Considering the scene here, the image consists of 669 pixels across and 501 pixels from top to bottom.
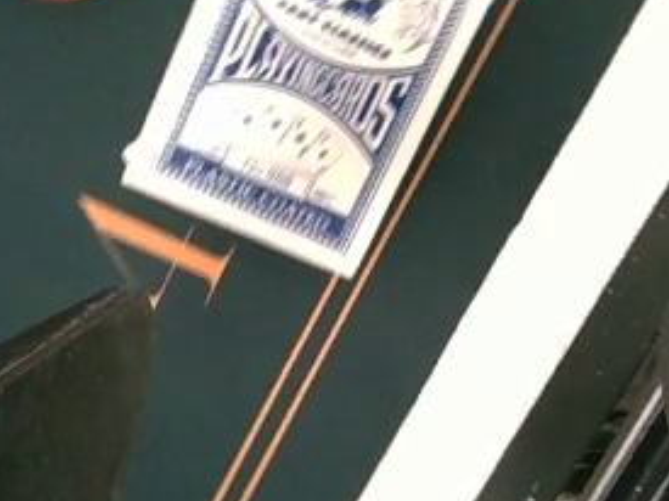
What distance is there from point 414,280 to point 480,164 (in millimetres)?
39

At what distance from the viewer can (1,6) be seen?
0.254 meters

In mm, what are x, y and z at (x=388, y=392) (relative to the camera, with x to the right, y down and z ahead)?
(17, 43, 291)

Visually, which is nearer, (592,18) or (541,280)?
(592,18)

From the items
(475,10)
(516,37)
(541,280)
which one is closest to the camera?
(475,10)

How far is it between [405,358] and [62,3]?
13.7 centimetres

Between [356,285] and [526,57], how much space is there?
3.19 inches

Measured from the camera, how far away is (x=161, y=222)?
10.74 inches

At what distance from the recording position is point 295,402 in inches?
11.46

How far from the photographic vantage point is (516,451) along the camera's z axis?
30.0 centimetres

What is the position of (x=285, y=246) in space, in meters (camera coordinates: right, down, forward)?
(-0.012, -0.001, 0.256)

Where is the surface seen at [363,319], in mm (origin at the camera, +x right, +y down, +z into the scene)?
(9, 20, 283)

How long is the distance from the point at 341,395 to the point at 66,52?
0.124 m

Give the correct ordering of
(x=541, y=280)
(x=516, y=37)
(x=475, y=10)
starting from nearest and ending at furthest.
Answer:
(x=475, y=10) → (x=516, y=37) → (x=541, y=280)

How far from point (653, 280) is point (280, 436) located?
0.400 feet

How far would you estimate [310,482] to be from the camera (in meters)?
0.300

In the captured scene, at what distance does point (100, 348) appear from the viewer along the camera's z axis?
5.31 inches

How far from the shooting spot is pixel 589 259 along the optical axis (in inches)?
10.92

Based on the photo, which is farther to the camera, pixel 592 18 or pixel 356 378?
pixel 356 378

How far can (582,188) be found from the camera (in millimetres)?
270

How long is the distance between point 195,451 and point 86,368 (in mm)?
172

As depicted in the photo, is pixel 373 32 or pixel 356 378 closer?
pixel 373 32

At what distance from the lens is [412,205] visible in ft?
0.891
